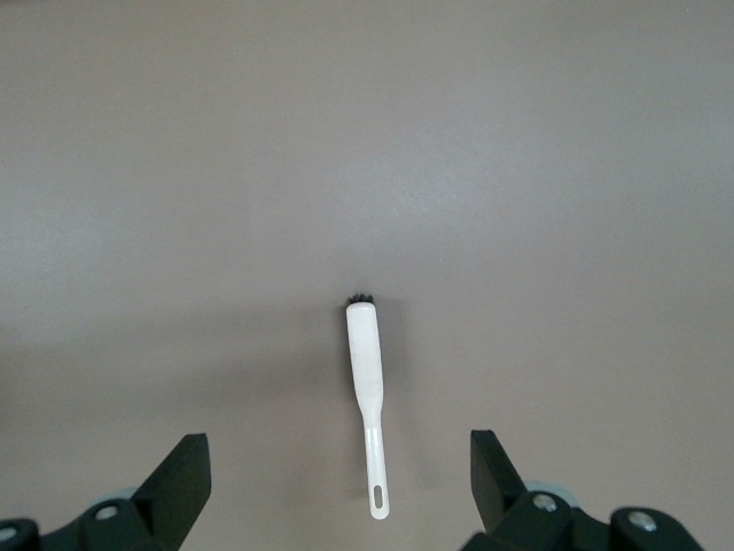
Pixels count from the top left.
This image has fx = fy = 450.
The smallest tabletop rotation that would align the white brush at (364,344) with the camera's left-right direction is 84°.
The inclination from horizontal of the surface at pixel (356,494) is 0°.
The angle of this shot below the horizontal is 85°.
